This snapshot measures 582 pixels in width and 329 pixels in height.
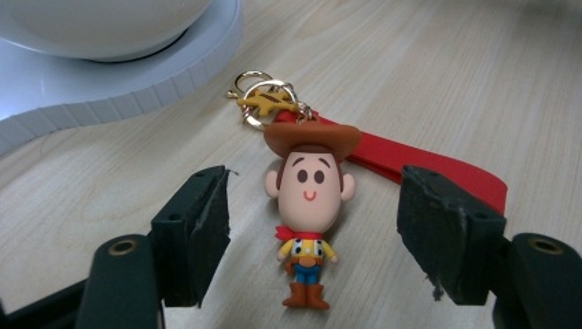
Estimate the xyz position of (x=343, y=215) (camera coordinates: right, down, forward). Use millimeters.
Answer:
(23, 22, 128)

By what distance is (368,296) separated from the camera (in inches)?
4.37

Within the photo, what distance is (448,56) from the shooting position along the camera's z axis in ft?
0.615

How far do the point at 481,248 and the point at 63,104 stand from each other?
171mm

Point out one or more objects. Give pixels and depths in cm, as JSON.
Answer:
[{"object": "figure keychain", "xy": [308, 206], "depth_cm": 10.7}]

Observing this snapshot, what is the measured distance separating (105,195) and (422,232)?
12.7cm

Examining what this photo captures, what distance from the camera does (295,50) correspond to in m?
0.186

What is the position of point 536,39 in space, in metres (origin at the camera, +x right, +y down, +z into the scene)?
(0.166, -0.085, 0.200)

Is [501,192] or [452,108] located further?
[452,108]

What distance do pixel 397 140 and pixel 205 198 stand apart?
0.349 feet

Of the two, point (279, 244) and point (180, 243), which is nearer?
point (180, 243)

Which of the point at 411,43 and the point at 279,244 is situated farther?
the point at 411,43

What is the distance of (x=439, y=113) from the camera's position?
16.2cm

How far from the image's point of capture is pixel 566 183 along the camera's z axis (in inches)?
5.53

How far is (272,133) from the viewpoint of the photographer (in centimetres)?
11.7

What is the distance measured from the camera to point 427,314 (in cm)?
10.8

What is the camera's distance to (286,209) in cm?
11.0

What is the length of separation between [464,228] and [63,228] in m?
0.143
